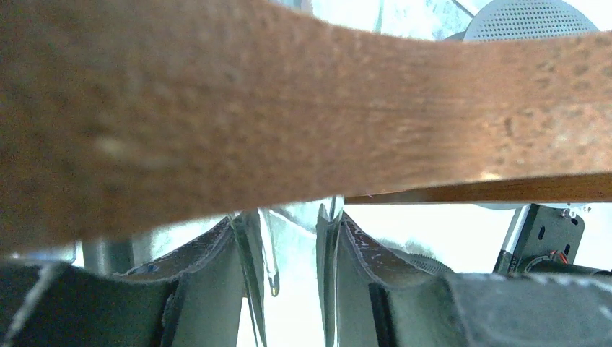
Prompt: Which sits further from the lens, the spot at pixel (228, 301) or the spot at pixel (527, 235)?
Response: the spot at pixel (527, 235)

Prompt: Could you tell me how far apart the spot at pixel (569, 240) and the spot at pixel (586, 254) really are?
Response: about 45 mm

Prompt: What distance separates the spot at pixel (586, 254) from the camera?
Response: about 362 mm

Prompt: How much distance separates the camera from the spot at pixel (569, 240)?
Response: about 343 mm

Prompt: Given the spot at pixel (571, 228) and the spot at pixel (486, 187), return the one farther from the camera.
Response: the spot at pixel (571, 228)

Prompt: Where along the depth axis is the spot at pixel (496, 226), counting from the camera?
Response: about 331 mm

